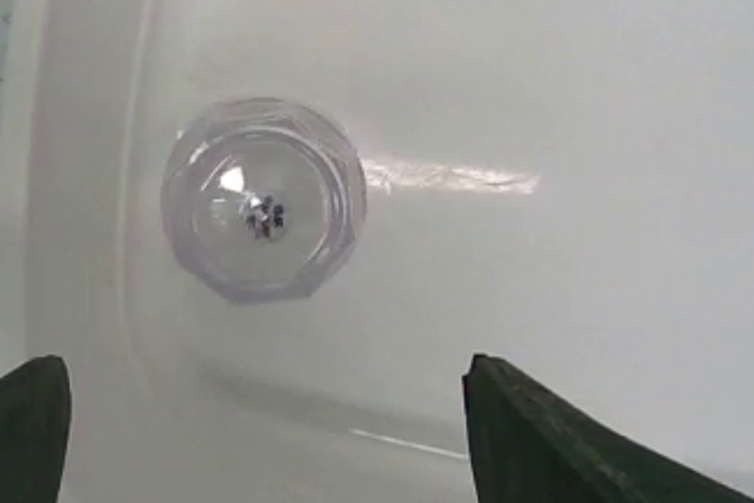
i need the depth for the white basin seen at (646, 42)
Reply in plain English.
Seen from the camera, the white basin seen at (646, 42) lies at a depth of 28 cm.
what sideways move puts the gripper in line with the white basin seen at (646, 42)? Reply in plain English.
The left/right gap between the gripper fingers and the white basin seen at (646, 42) measures 12 cm to the right.
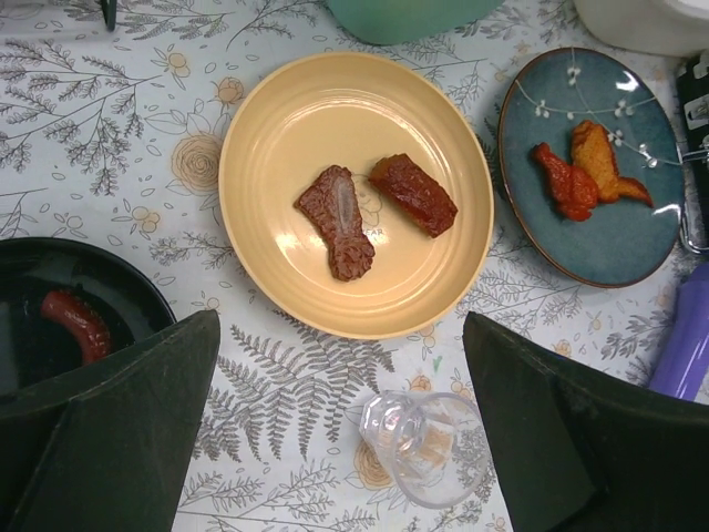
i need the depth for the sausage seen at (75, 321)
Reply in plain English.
Seen from the camera, the sausage seen at (75, 321) lies at a depth of 23 cm.
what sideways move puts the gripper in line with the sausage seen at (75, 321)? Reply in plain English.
The left/right gap between the gripper fingers and the sausage seen at (75, 321) measures 15 cm to the left.
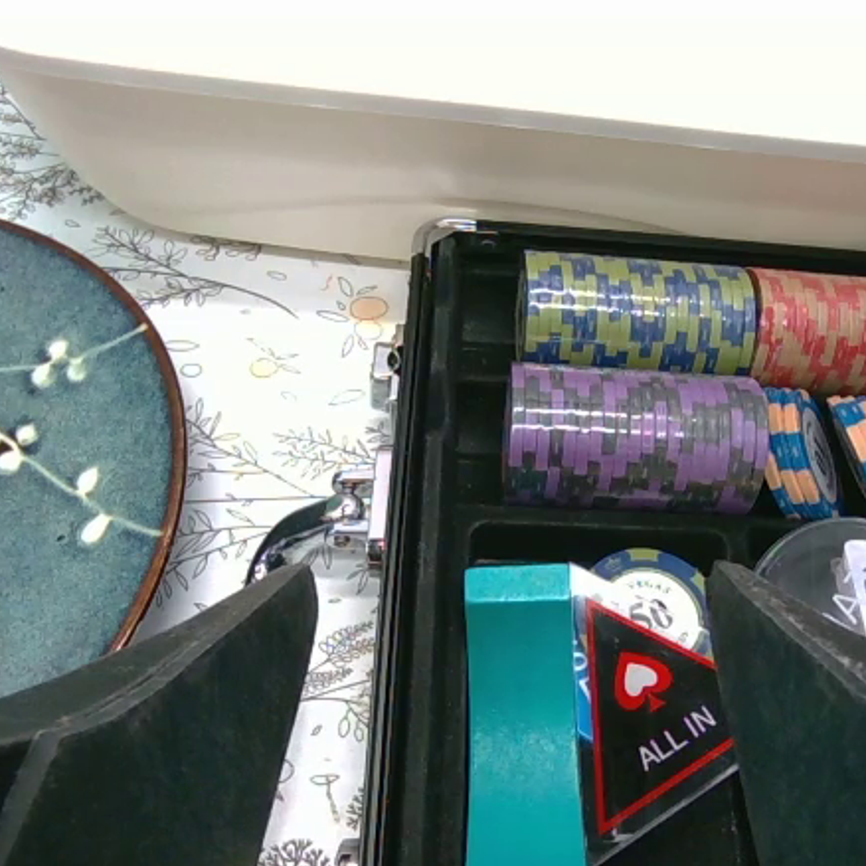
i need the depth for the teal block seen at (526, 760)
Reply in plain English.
Seen from the camera, the teal block seen at (526, 760) lies at a depth of 17 cm.
